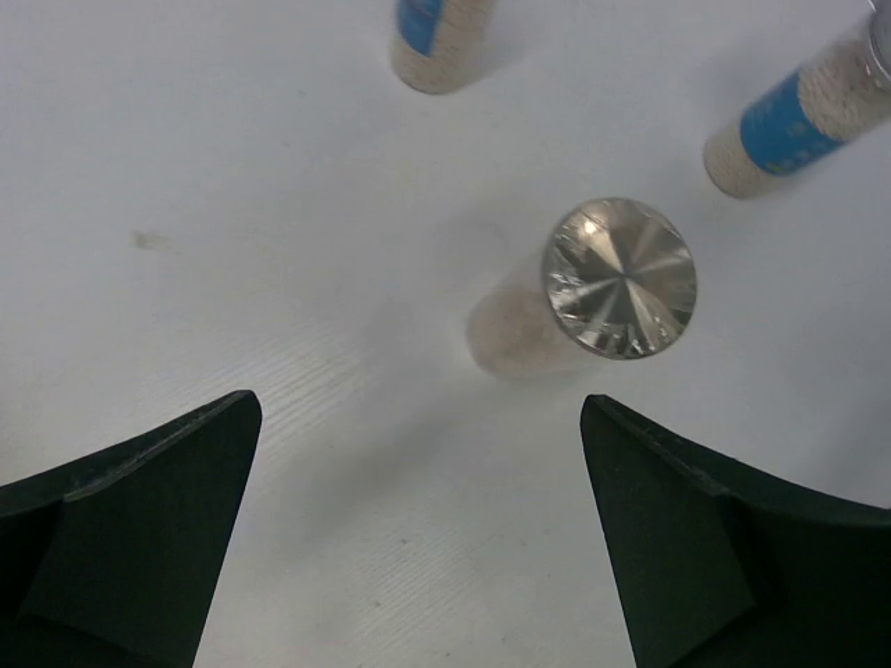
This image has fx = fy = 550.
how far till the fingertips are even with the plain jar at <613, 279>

0.077m

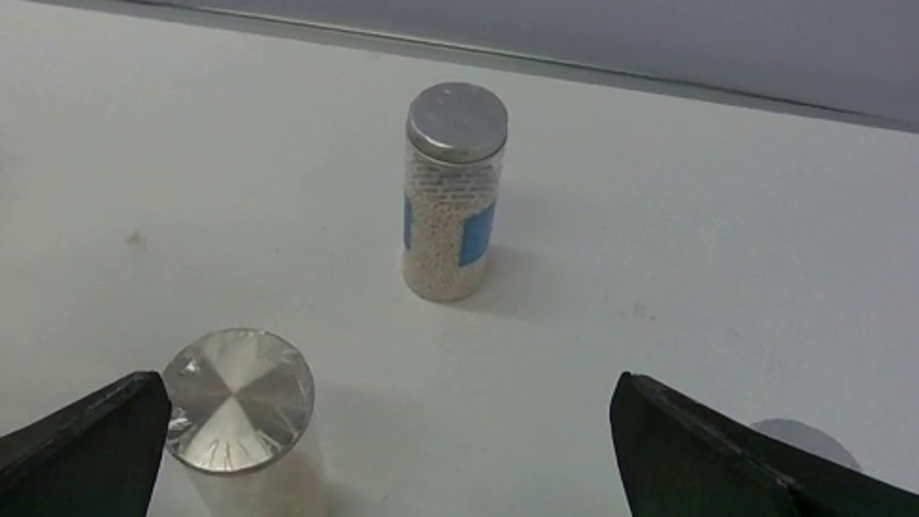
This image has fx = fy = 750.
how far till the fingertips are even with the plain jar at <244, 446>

0.066m

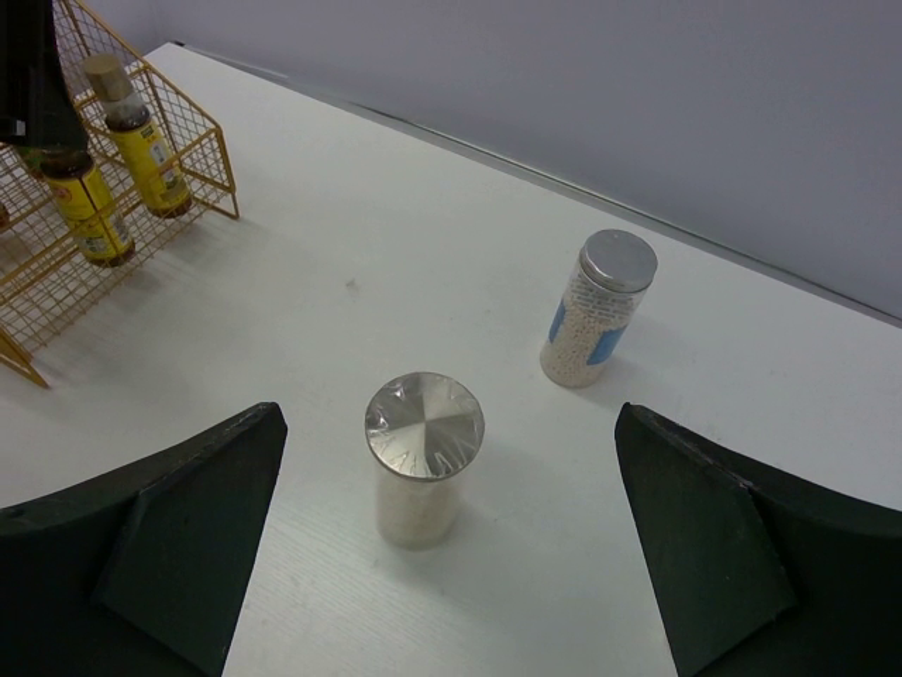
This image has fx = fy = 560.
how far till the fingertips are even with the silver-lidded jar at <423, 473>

0.059m

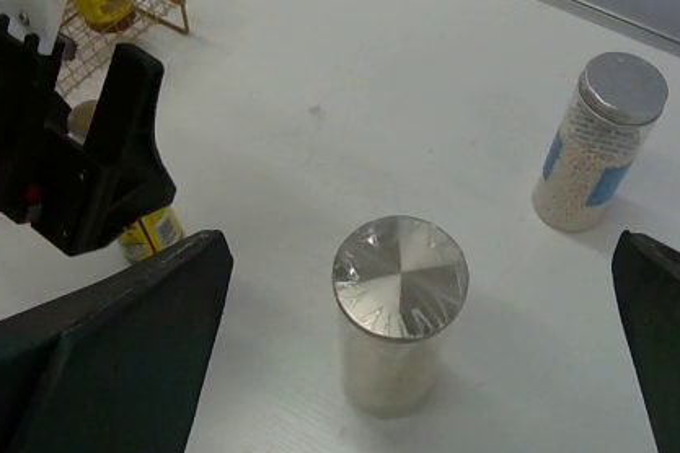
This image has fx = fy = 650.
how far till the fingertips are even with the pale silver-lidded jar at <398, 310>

0.064m

